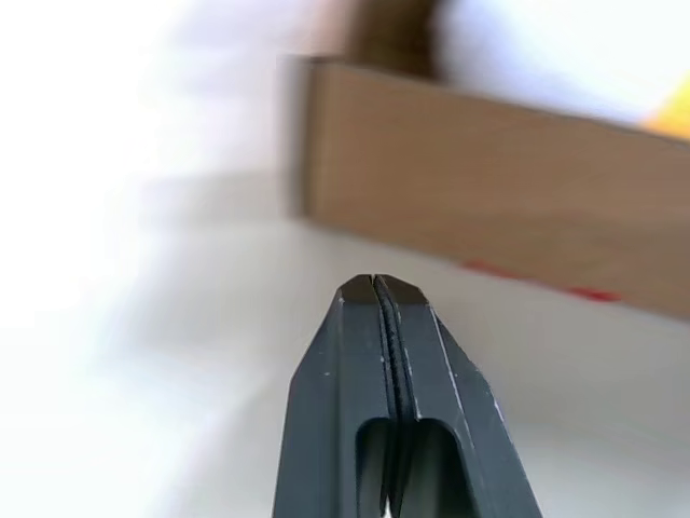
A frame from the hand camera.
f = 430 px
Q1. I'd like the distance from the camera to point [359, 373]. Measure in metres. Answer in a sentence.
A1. In camera coordinates, point [359, 373] has a depth of 0.061 m.

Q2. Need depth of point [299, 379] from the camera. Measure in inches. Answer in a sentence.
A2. From where the picture was taken, point [299, 379] is about 2.5 in away.

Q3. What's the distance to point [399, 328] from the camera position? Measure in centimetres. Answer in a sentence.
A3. Looking through the camera, point [399, 328] is about 6.9 cm away.

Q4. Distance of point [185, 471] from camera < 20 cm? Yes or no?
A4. yes

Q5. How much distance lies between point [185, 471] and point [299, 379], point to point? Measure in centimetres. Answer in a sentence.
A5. The distance from point [185, 471] to point [299, 379] is 5.2 cm.

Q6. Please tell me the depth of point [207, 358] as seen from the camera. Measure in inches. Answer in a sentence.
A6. The camera is separated from point [207, 358] by 4.2 in.

